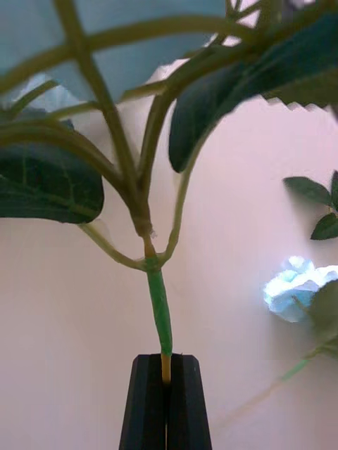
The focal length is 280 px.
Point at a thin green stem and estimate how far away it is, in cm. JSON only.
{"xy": [89, 230], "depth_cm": 30.9}
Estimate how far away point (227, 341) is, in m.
0.340
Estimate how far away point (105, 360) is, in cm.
30.5
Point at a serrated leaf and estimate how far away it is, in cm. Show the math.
Position in the image: (327, 230)
Opposite edges: (324, 216), (324, 239)
Apparent size = 239 − 216 = 23 px
True size ≈ 3.2 cm
Distance from the camera = focal length × true size ÷ apparent size = 280 × 3.2 ÷ 23 = 39.0 cm
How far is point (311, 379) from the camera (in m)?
0.364
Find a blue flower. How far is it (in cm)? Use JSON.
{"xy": [298, 277], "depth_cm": 31.6}
